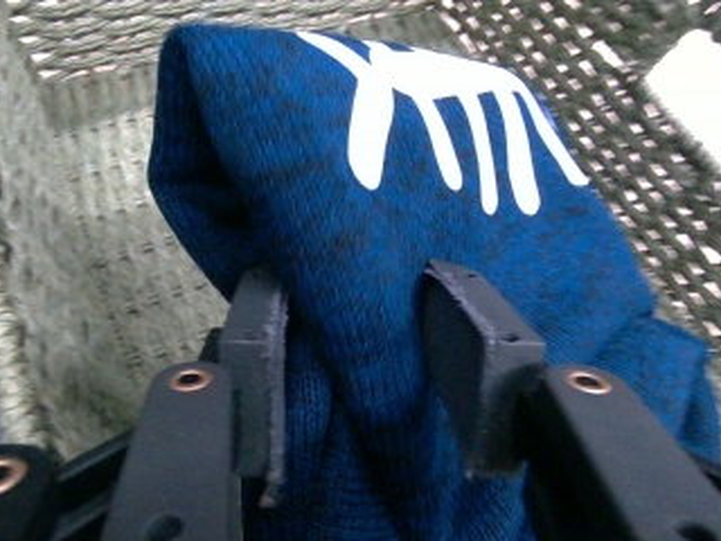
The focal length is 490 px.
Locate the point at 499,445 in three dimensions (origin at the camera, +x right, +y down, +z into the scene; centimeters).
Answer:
(2.1, 2.7, 7.8)

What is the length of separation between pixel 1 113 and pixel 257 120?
0.12 metres

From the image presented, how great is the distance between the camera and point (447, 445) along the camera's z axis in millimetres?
95

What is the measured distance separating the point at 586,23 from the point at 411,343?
22.5 centimetres

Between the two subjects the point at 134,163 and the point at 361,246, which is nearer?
the point at 361,246

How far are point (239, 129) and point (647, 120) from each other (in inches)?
8.54

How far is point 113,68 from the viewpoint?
26.5cm

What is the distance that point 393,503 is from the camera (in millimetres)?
90

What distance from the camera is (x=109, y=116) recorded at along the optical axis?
253 millimetres

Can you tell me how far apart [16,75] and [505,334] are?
0.23 m

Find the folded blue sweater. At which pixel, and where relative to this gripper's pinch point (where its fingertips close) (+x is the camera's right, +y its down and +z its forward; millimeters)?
(402, 237), offset (9, -14, -12)

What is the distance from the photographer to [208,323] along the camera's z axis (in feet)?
0.70

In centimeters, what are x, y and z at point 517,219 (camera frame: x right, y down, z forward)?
(4.6, -1.5, 15.1)

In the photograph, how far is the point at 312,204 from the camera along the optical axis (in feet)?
0.30

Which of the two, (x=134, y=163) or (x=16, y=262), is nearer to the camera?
(x=16, y=262)

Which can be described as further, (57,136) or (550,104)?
(550,104)

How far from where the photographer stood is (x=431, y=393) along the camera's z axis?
9.5 cm

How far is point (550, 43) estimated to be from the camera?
0.27m
